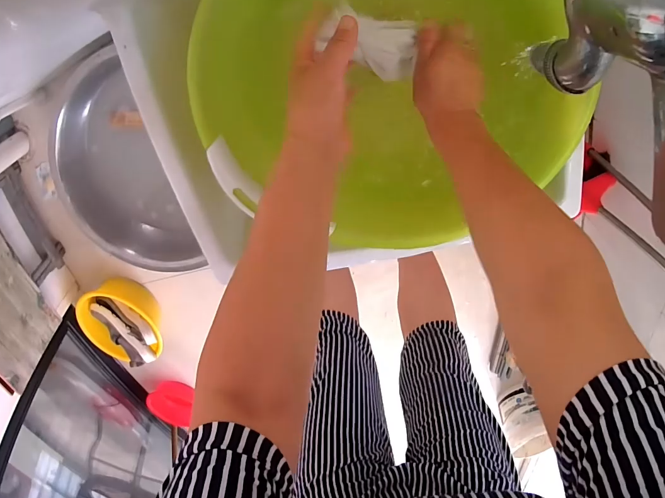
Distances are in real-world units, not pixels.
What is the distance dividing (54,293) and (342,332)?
0.938 m

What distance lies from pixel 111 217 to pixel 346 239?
76.6 cm

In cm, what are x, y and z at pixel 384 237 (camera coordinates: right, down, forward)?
(6.2, -1.3, 45.6)

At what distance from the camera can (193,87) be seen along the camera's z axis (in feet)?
1.062

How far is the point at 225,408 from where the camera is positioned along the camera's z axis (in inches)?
9.43

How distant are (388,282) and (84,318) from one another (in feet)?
3.267

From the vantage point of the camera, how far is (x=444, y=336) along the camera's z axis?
0.651 meters

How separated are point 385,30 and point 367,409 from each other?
1.810ft

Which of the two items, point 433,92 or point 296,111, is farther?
point 433,92

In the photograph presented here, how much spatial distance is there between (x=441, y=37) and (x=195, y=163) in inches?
12.02

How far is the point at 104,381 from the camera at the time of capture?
4.602 feet

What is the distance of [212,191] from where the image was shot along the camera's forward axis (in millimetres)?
435

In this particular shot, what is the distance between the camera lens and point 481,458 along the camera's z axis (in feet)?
1.576

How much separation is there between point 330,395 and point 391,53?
0.502 m

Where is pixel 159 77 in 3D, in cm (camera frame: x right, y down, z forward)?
(-18.7, -18.2, 35.3)

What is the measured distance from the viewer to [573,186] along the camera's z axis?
1.350 feet

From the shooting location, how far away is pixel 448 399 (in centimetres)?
57.3

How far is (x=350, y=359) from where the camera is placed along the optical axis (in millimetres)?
652

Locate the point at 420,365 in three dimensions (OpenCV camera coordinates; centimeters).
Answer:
(15.1, 20.1, 63.6)
